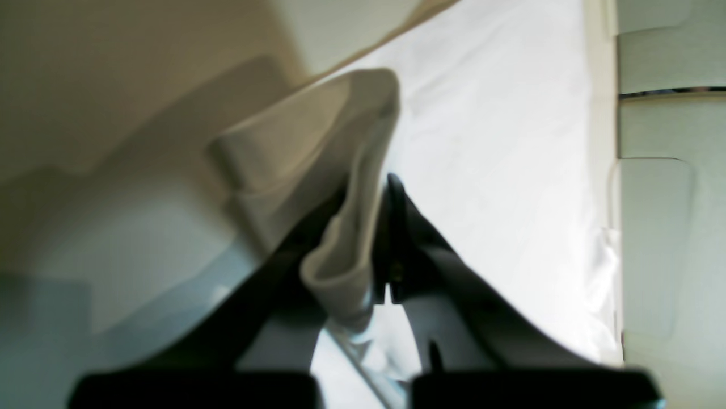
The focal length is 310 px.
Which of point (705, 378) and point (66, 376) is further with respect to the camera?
point (705, 378)

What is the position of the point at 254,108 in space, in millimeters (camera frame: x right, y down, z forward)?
(-45, -39, 121)

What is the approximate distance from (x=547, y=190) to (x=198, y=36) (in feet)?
1.02

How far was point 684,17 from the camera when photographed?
37.9cm

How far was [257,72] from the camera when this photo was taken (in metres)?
0.12

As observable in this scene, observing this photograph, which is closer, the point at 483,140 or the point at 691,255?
the point at 483,140

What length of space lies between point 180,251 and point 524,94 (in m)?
0.27

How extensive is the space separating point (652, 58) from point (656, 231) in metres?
0.28

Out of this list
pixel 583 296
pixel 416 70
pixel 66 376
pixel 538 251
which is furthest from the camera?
pixel 583 296

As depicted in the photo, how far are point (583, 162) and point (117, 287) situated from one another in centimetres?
44.7

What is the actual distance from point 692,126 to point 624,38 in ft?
0.51

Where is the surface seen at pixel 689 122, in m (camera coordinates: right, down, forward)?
(0.450, -0.120, 0.423)

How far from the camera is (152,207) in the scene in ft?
0.34

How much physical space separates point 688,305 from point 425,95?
0.68 metres

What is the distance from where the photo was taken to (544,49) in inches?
10.80

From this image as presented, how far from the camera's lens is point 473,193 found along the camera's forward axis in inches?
8.54

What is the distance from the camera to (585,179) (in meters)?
0.38

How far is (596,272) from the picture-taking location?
45.0 cm

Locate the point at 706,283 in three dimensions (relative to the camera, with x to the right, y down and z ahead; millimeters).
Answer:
(559, 125, 498)

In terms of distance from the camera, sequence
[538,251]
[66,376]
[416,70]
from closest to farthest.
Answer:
[66,376]
[416,70]
[538,251]

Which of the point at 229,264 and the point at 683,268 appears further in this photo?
the point at 683,268

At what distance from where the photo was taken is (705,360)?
21.70 inches

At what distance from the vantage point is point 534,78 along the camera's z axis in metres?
0.27
